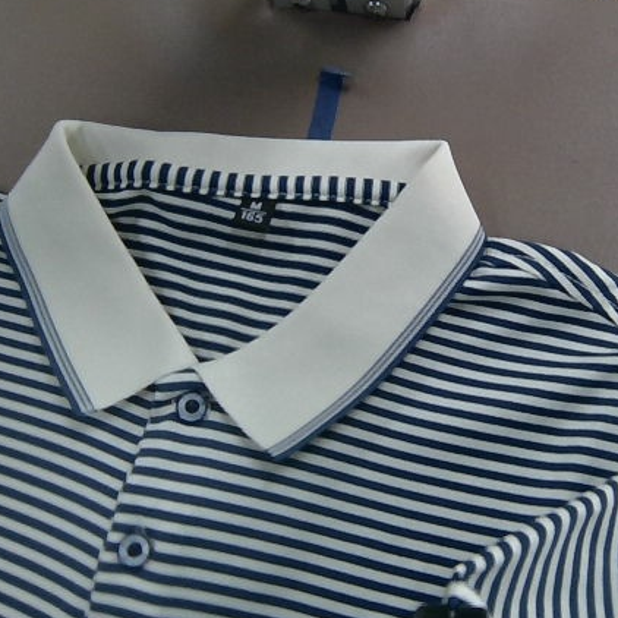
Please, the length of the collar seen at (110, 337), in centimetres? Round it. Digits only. 16
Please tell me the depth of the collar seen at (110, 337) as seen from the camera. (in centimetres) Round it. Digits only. 25
